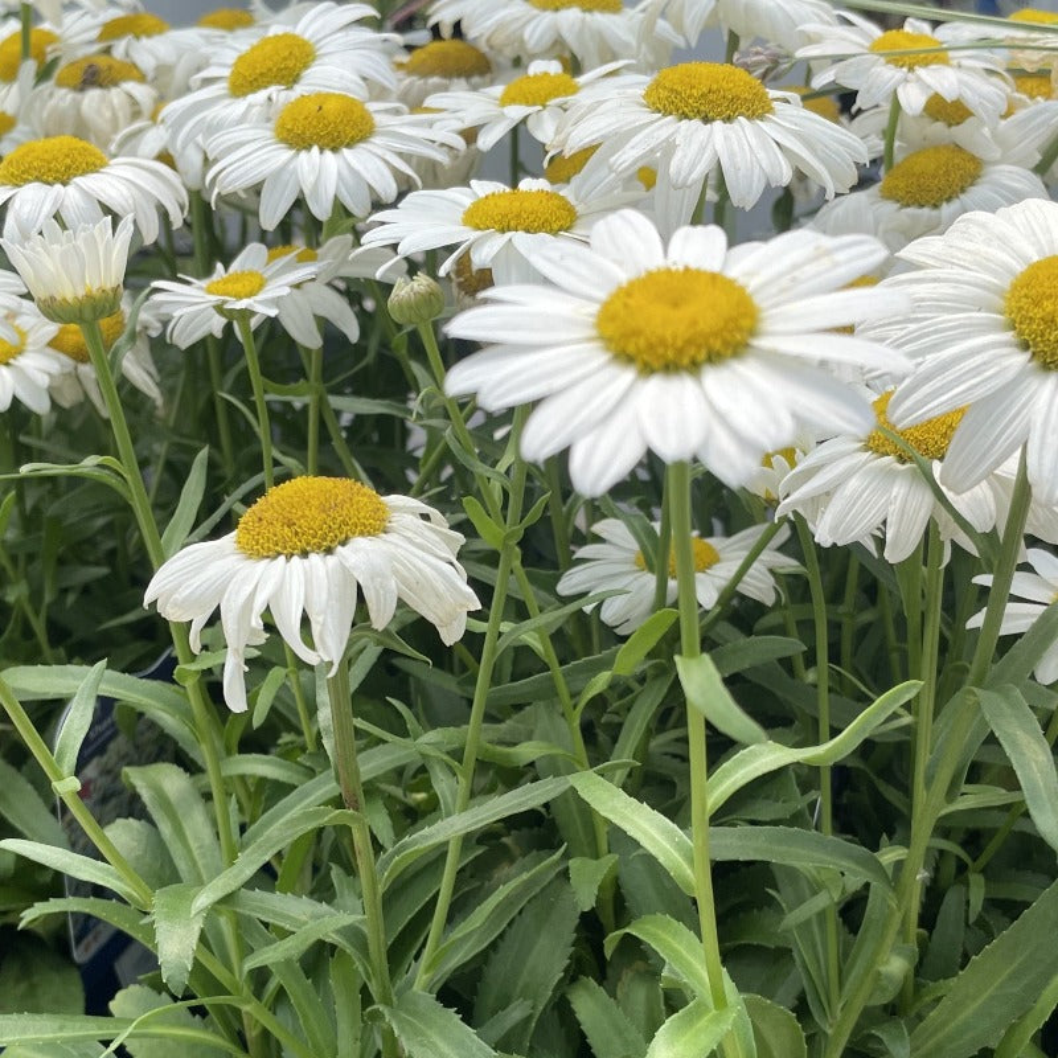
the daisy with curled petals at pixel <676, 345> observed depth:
11.8 inches.
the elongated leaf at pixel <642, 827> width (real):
0.3 inches.
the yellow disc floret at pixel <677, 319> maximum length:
1.0 inches.
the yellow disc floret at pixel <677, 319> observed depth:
11.9 inches.
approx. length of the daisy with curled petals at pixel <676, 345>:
2.8 inches.
